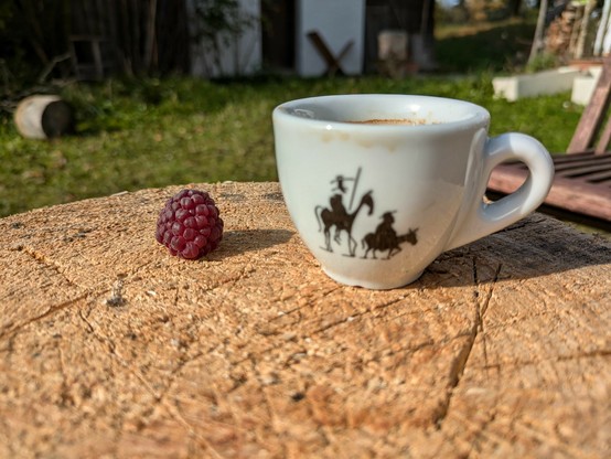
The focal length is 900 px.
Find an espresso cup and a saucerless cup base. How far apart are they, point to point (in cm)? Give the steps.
Espresso cup: at (396, 180), depth ≈ 25.6 cm
Saucerless cup base: at (368, 283), depth ≈ 27.7 cm
Difference across the image ≈ 3.1 cm
Depth difference = 27.7 - 25.6 = 2.1 cm
Straight-line distance = √(difference across the image² + depth difference²) = √(3.1² + 2.1²) = 3.7 cm
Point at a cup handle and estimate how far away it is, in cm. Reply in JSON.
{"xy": [513, 201], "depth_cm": 27.7}
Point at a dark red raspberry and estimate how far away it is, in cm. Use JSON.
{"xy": [190, 224], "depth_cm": 29.3}
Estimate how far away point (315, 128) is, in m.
0.256
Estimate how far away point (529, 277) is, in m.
0.288
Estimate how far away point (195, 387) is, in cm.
23.3
